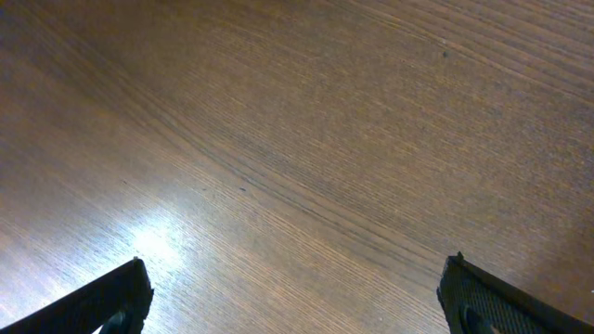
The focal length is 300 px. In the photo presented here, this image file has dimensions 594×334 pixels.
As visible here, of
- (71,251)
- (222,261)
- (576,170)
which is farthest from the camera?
(71,251)

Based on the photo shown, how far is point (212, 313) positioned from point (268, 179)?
0.140m

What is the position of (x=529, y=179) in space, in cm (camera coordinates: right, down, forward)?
(16.2, 0.8, 20.9)

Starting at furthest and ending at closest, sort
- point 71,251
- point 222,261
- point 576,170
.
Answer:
point 71,251 → point 222,261 → point 576,170

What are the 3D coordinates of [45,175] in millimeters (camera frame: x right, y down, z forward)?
(-286, 9, 336)

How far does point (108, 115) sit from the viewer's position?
30.9cm

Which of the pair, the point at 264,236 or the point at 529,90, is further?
the point at 264,236

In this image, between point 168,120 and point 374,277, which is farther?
point 168,120

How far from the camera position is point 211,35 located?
275mm

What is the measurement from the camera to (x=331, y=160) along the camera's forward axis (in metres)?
0.247

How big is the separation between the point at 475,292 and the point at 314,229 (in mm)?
180

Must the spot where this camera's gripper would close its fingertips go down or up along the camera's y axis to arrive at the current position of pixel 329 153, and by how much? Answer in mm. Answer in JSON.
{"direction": "up", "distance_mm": 45}

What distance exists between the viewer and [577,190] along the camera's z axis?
0.663ft

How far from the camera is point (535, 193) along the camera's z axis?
0.685ft

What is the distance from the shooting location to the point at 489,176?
21.6cm

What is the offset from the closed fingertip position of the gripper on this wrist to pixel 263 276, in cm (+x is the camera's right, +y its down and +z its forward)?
(-3.0, 6.3, 17.2)

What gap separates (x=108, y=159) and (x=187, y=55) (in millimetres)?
137

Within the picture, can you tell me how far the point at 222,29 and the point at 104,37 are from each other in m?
0.137

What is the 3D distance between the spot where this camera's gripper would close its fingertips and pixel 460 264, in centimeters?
4.9

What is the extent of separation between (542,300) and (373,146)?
0.160 m

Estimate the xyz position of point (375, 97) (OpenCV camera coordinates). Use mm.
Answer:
(61, -55, 237)

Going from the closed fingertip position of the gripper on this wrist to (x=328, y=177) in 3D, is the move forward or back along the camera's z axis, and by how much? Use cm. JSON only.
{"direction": "forward", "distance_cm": 15.4}

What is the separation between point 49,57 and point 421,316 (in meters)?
0.451

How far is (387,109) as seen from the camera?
0.235m

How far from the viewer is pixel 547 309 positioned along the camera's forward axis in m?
0.063

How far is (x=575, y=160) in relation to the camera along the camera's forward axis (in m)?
0.202

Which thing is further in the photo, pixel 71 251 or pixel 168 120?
pixel 71 251
